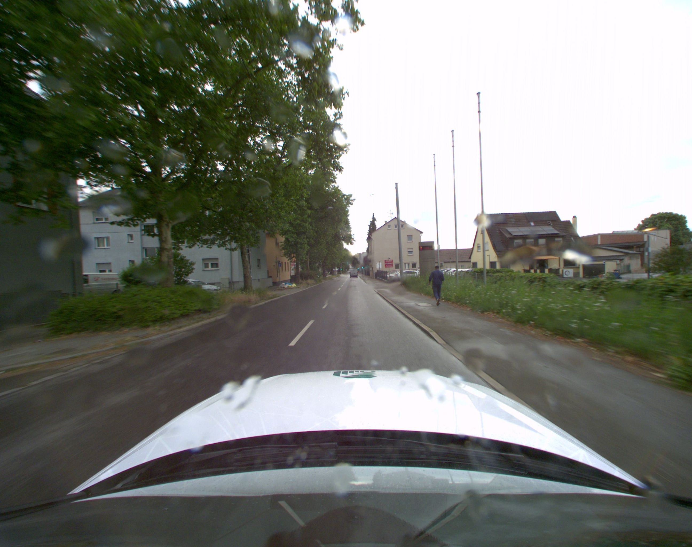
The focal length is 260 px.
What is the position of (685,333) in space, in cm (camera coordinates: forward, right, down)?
(410, 530, 96)

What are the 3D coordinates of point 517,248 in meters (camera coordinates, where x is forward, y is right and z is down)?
(38.61, 24.90, -3.48)

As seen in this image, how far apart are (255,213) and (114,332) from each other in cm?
969

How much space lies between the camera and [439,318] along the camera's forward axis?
7752 millimetres

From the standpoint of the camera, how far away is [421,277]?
2005 cm

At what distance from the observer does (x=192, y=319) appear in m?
8.31

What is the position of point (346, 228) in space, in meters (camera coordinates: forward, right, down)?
(65.57, -1.18, -10.81)

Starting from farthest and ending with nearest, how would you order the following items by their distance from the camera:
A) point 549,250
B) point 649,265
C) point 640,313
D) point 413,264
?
point 413,264
point 549,250
point 649,265
point 640,313

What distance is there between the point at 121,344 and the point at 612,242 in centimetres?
8865

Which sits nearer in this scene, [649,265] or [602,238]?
[649,265]

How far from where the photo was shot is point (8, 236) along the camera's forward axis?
35.9ft

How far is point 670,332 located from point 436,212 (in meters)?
13.7

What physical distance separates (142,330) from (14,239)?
10516 mm

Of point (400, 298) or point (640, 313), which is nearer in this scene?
point (640, 313)

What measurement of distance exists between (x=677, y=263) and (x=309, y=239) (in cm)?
3302

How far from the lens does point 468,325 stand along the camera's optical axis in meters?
6.69

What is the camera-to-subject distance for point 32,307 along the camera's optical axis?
9560mm

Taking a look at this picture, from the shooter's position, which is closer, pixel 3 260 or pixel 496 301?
pixel 496 301

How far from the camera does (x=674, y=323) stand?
14.4 feet

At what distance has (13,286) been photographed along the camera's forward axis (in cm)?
1104

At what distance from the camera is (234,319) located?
8.93 metres

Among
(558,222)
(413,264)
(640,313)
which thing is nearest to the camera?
(640,313)

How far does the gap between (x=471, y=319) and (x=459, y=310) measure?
1.78 metres
